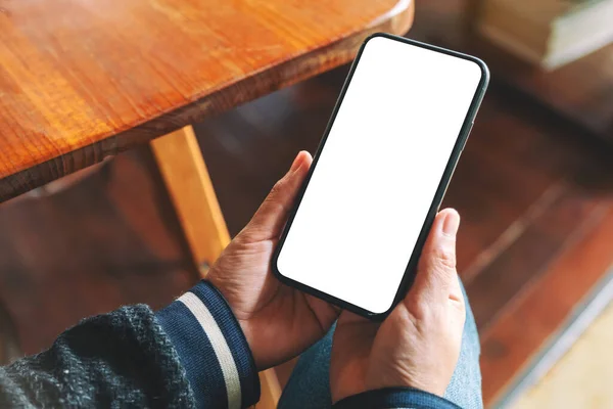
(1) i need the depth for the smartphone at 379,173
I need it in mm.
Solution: 468 millimeters.
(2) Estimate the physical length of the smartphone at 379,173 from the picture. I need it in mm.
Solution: 148 millimeters.
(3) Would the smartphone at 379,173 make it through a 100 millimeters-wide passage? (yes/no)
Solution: Yes.
